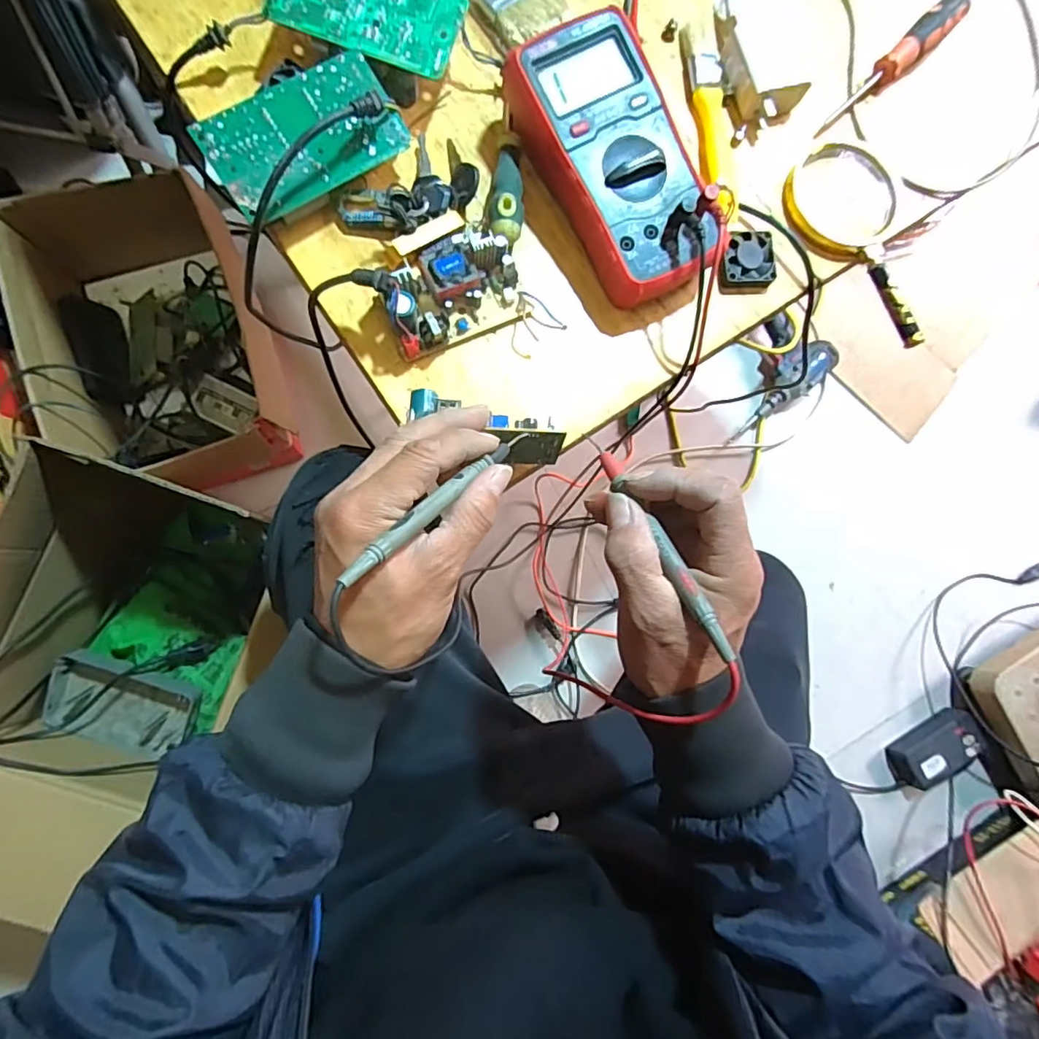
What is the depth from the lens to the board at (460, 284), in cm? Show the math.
Opposite edges: (386, 314), (514, 262)
Actual size parallel to the image plane ≈ 9.4 cm
Size in the image = √((514 - 386)² + (314 - 262)²) = 138 px
Focal length ≈ 570 px
Distance from the camera = focal length × actual size / size in the image = 570 × 9.4 / 138 = 38.8 cm
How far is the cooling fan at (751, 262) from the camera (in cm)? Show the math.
Opposite edges: (746, 230), (746, 294)
Actual size parallel to the image plane ≈ 4.8 cm
Size in the image = 294 - 230 = 64 px
Distance from the camera = focal length × actual size / size in the image = 570 × 4.8 / 64 = 42.8 cm
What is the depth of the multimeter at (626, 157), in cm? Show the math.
Opposite edges: (552, 28), (670, 294)
Actual size parallel to the image plane ≈ 20.2 cm
Size in the image = √((670 - 552)² + (294 - 28)²) = 291 px
Distance from the camera = focal length × actual size / size in the image = 570 × 20.2 / 291 = 39.6 cm
